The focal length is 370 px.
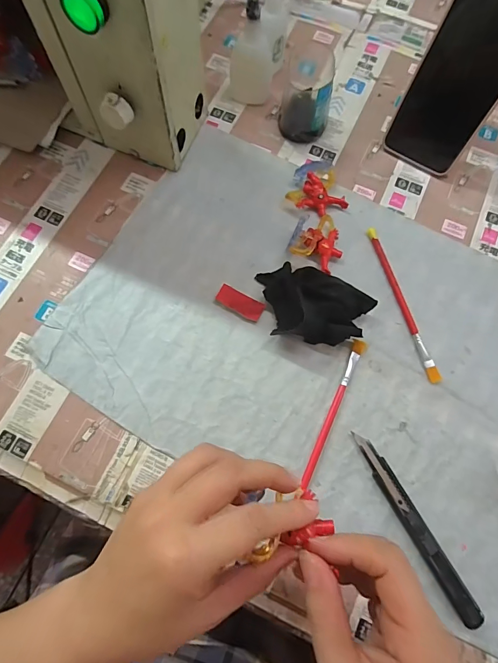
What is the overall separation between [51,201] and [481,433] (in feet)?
1.464

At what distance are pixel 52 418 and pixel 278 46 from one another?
17.11 inches

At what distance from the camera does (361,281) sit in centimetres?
34.9

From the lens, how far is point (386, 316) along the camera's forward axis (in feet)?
1.114

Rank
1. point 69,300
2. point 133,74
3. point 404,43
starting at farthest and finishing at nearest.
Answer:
point 404,43
point 69,300
point 133,74

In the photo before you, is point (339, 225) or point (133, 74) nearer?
point (133, 74)

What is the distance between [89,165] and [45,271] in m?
0.125

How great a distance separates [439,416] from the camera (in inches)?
12.30

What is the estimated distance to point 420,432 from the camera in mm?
308

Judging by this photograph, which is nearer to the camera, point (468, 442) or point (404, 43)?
point (468, 442)

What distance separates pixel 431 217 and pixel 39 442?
41.2cm

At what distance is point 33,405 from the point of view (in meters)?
0.308

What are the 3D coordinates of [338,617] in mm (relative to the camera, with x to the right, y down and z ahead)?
(41, 132, 173)

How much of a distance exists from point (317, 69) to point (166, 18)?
0.719ft

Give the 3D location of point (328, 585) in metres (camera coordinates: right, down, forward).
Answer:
(0.038, 0.121, 0.177)

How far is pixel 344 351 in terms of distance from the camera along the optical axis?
1.075ft

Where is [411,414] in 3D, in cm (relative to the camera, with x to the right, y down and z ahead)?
(13.6, 7.0, 31.3)

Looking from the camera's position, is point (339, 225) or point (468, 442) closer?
point (468, 442)

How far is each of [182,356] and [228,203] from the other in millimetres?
162

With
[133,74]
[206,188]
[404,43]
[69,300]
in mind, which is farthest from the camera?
[404,43]

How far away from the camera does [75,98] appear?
0.347 meters

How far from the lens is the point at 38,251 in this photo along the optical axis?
1.163 feet

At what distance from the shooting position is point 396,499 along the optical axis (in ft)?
0.939
